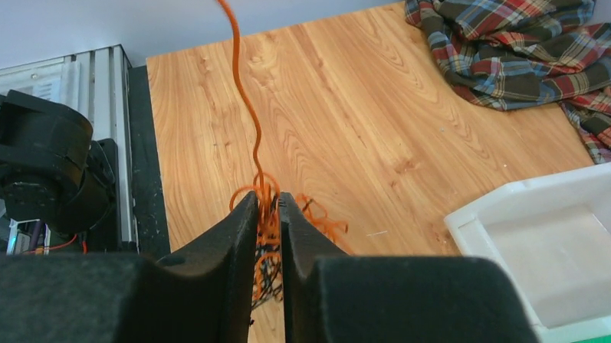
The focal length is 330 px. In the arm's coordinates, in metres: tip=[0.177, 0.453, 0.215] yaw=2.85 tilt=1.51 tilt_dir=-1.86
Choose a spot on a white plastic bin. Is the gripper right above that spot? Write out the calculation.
White plastic bin: at (535, 226)
Going straight down, the gripper lands at: (280, 306)
Offset right in the image ≈ 0.268 m
Offset up in the image ≈ 0.077 m
Image right, in the arm's axes = (cos(yaw), sin(yaw)) = (cos(2.85), sin(2.85)) = (-0.958, 0.287)
Image up, in the arm's axes = (-sin(yaw), cos(yaw)) = (-0.287, -0.958)
Move = offset right × image right + offset up × image up = 0.268 × (-0.958, 0.287) + 0.077 × (-0.287, -0.958) = (-0.279, 0.003) m
New position = tip + move = (0.177, 0.453) + (-0.279, 0.003) = (-0.102, 0.456) m
Distance to move = √((-0.279)² + 0.003²) = 0.279 m
Lined up (within 0.02 m)? 0.279 ≥ 0.02, so no
